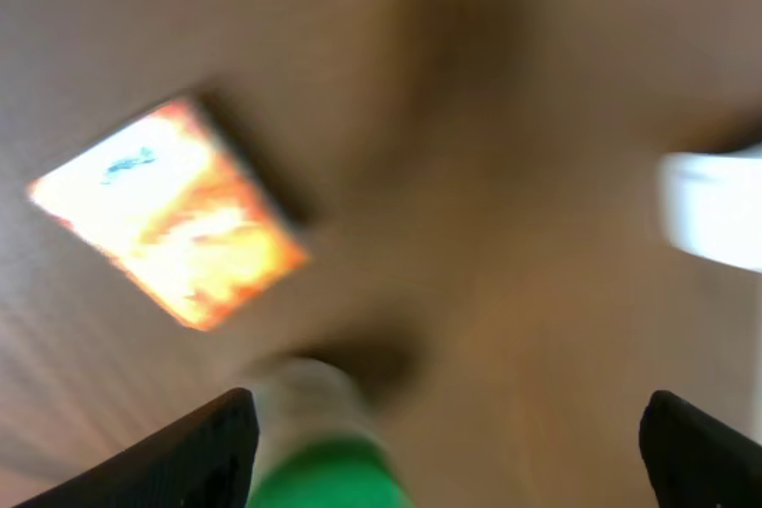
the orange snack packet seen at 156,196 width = 2.5 in
